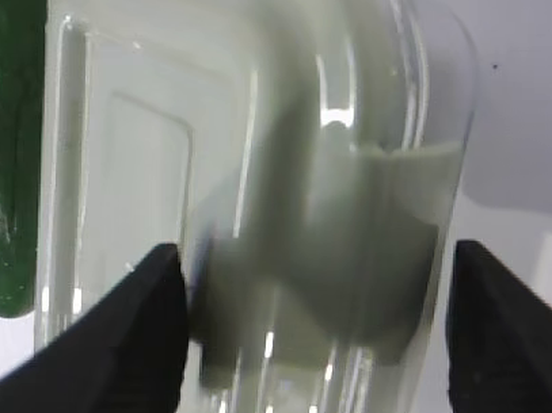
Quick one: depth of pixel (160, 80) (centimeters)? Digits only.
11.8
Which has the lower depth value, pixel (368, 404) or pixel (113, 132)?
pixel (368, 404)
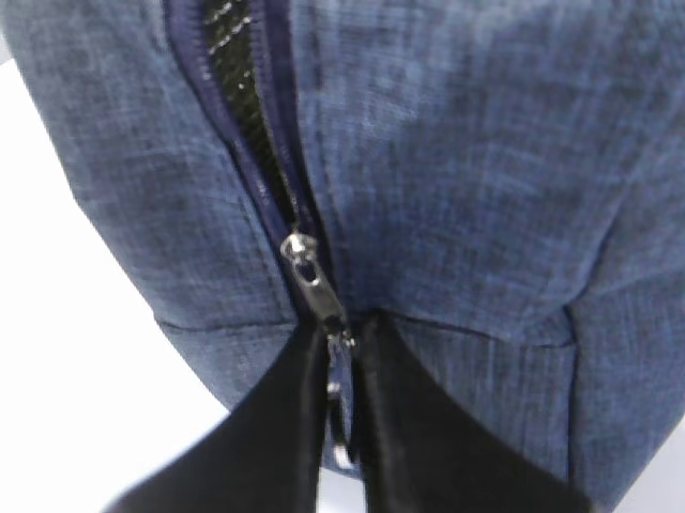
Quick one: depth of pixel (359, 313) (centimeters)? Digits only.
11.3
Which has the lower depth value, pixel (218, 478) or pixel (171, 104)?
pixel (218, 478)
